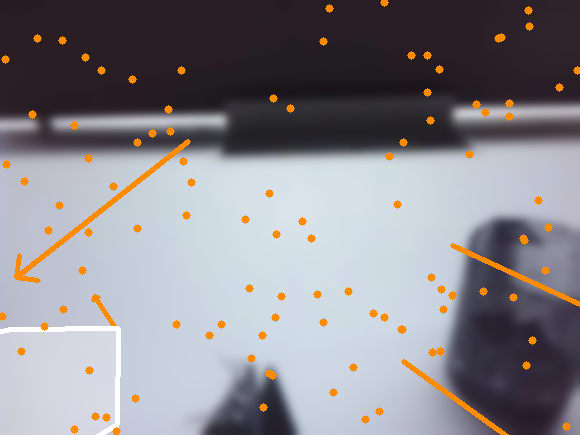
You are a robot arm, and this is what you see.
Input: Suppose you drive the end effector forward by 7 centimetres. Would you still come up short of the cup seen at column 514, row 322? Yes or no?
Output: yes
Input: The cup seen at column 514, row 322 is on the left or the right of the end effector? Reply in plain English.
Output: Relative to my fingers, the cup seen at column 514, row 322 is on my right.
